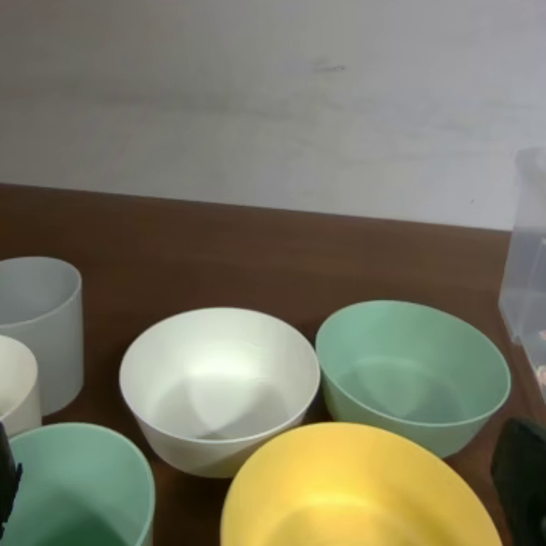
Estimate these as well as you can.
Lining the jaws up with the yellow bowl at pixel (342, 484) requires a translation of 4.4 centimeters to the right and 14.8 centimeters down.
In the left-right direction, the teal bowl at pixel (84, 500) is displaced from the claw by 7.8 centimeters to the left.
In the pointing direction, the distance still to close between the jaws and the teal bowl at pixel (84, 500) is 8.4 centimeters.
